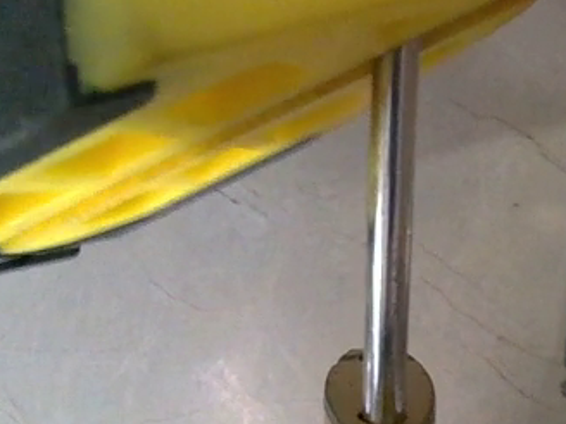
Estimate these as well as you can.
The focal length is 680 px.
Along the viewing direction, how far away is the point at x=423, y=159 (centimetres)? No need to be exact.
13
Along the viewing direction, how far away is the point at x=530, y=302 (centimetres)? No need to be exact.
11
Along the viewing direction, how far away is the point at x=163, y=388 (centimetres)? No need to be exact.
16
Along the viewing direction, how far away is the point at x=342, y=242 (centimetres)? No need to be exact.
13
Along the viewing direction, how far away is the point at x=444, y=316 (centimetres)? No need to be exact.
12
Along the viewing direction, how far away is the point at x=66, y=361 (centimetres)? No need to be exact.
17
